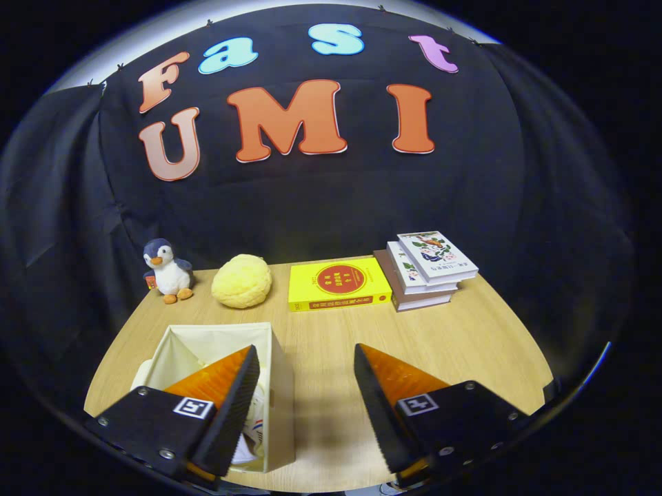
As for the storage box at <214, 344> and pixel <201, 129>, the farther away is pixel <201, 129>.
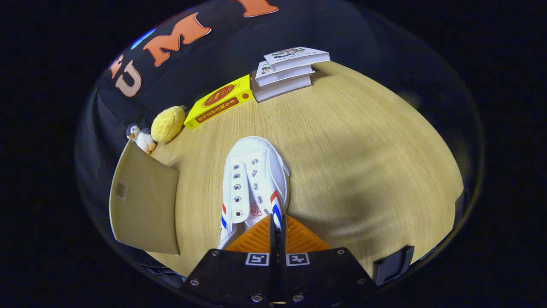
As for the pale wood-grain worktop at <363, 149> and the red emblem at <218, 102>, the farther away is the red emblem.
